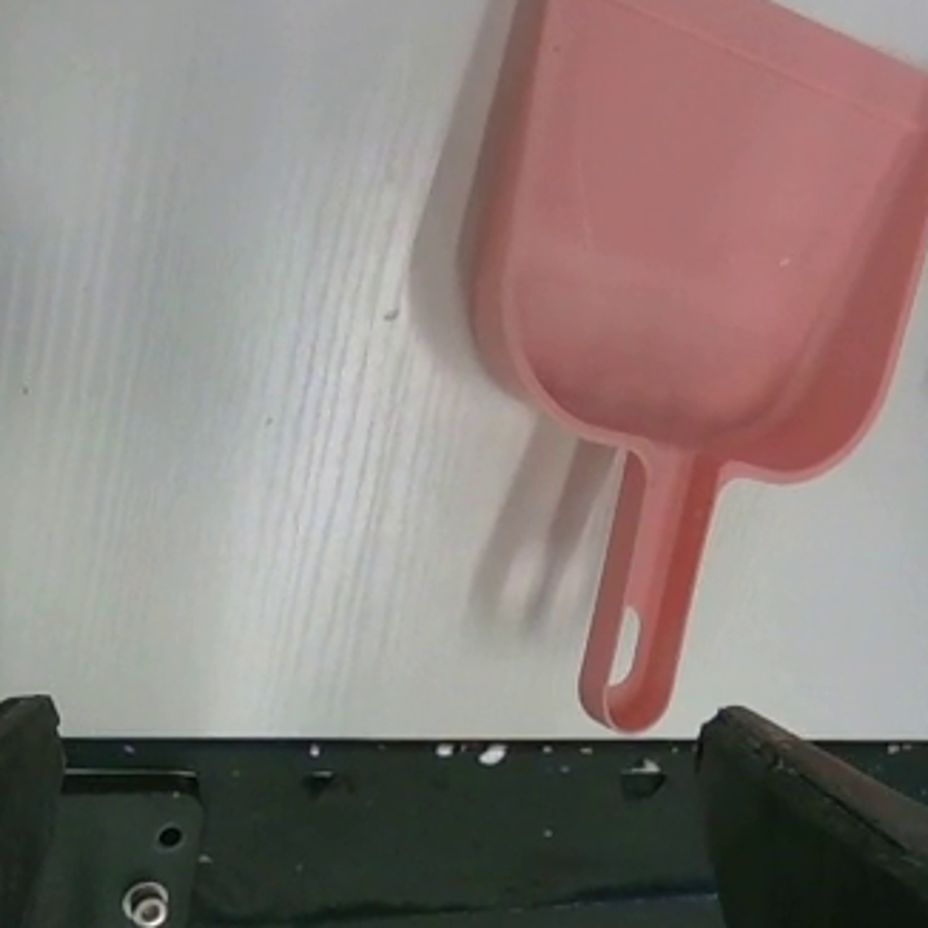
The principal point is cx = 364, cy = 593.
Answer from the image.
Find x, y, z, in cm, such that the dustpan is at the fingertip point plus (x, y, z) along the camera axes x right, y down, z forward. 9.9, -11.8, 17.2
